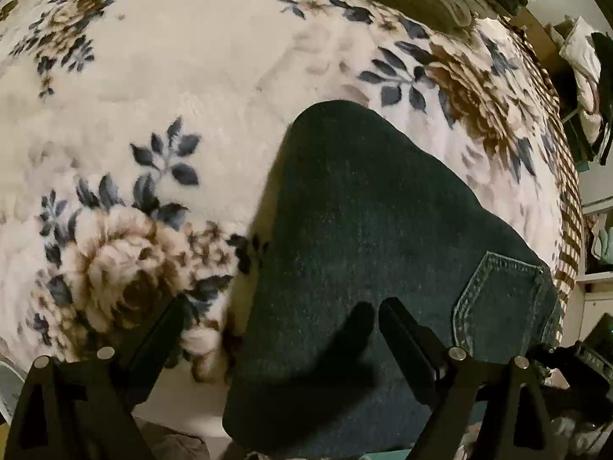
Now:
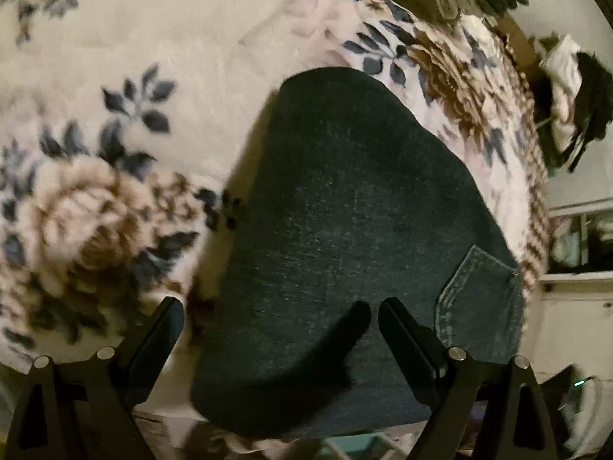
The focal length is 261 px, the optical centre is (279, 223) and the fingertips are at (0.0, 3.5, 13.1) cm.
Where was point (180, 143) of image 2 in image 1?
[209, 194]
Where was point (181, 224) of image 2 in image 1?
[216, 268]
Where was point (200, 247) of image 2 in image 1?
[233, 288]
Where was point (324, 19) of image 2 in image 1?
[338, 50]
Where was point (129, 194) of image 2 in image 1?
[166, 241]
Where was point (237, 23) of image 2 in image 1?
[253, 68]
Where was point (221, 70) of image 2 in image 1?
[242, 119]
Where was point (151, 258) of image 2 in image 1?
[189, 299]
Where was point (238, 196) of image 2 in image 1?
[267, 240]
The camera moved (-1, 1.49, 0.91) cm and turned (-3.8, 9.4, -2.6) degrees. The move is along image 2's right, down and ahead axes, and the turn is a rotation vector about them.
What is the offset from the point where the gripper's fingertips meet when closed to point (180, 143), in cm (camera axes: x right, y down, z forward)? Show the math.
Match in image 1: (209, 194)
Lens distortion: too large to triangulate
Depth by eye: about 13.3 cm
Right of the camera: about -5.5 cm
Down from the camera: about -4.4 cm
Offset = (right, down, depth) - fingertips = (-5.5, -4.4, 13.3) - (0.0, 3.5, 13.1) = (-5.5, -7.9, 0.2) cm
If I closed now, would that point be between the fingertips? no
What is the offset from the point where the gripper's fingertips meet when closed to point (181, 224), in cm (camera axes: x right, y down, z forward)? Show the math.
Match in image 1: (216, 268)
Lens distortion: too large to triangulate
Depth by eye: about 13.9 cm
Right of the camera: about -5.5 cm
Down from the camera: about 0.0 cm
Offset = (right, down, depth) - fingertips = (-5.5, 0.0, 13.9) - (0.0, 3.5, 13.1) = (-5.5, -3.5, 0.8) cm
If I closed now, would that point be between the fingertips? no
